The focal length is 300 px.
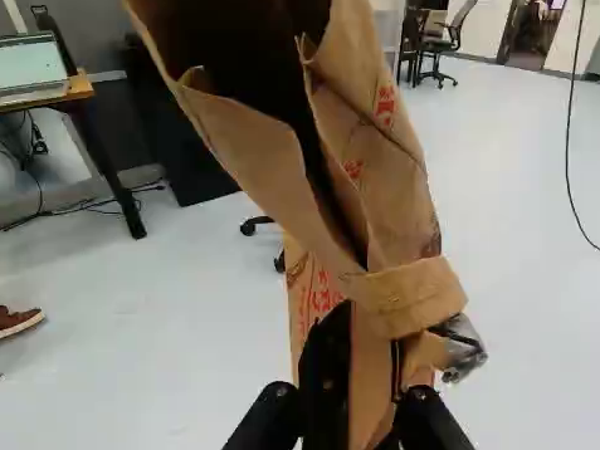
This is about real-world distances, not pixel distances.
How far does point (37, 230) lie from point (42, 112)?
25.15 inches

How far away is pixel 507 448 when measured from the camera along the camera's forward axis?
28.24 inches

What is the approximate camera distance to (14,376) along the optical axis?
1.149 m

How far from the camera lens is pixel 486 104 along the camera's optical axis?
11.907ft

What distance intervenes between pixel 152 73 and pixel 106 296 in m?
0.989

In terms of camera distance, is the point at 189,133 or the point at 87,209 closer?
the point at 189,133

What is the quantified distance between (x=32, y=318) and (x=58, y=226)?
31.39 inches

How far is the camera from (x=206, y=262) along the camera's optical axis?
154.7 cm

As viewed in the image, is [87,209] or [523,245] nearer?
[523,245]

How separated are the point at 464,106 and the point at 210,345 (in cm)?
392.1

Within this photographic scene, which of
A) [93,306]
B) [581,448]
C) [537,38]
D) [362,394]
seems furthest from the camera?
[537,38]

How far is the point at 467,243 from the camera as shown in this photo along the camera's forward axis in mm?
1483

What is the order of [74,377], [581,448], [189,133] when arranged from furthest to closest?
[189,133], [74,377], [581,448]

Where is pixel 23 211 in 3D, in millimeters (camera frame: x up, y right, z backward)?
(61, -1601, -2028)

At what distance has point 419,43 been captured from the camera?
4.012 m

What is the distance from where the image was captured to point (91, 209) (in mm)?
2078

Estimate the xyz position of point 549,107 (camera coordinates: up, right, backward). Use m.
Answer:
(1.494, 3.104, -3.478)

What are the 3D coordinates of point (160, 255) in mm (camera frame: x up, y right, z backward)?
(-164, -686, -1625)

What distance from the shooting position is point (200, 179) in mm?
1913

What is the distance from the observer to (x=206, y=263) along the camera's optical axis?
153.9 cm

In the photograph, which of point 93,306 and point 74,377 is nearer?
point 74,377

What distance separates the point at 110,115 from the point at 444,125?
2.823 metres

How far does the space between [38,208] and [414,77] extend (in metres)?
4.832
